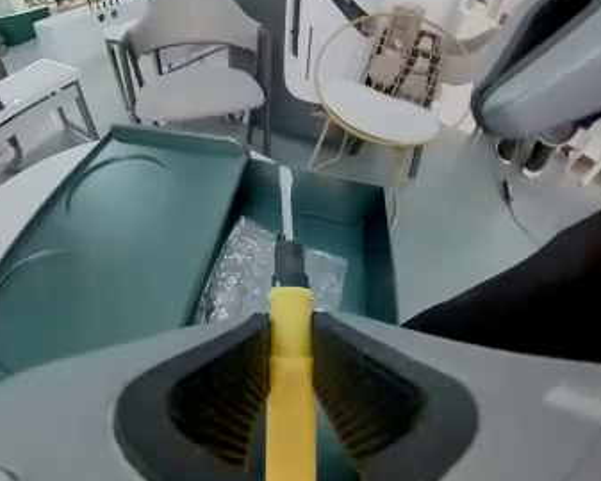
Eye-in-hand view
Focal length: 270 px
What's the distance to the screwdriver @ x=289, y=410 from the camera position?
11.4 cm
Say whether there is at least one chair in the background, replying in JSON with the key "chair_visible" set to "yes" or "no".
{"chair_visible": "yes"}
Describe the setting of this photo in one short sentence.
It is an indoor room with tables, chairs and a grey floor.
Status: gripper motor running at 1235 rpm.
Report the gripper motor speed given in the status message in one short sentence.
The gripper motor is running at 1235 rpm.
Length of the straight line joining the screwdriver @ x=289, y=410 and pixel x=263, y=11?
136.9 cm
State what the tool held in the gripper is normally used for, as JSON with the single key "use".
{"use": "turning screws to tighten or loosen them"}
